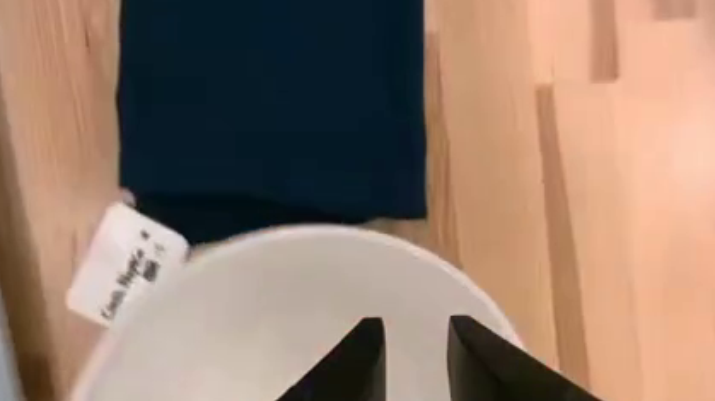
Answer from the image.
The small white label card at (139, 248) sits 15.7 centimeters from the gripper's fingertips.
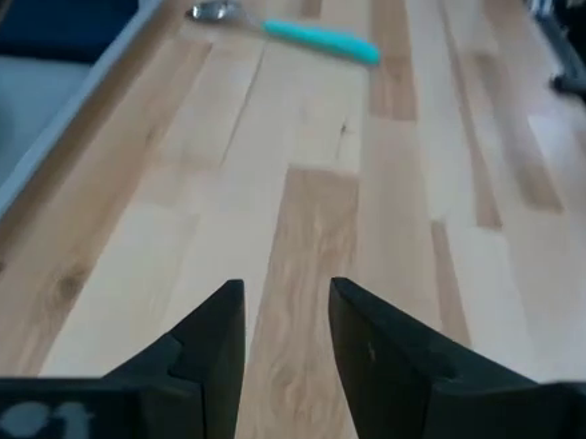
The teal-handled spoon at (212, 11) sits 38.6 centimeters from the gripper's fingertips.
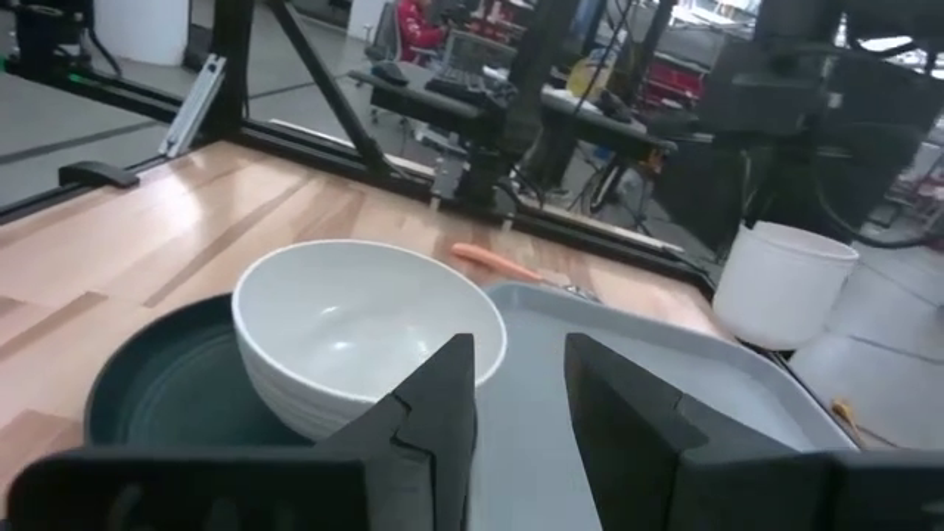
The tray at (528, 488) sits 22.2 centimeters from the gripper's fingertips.
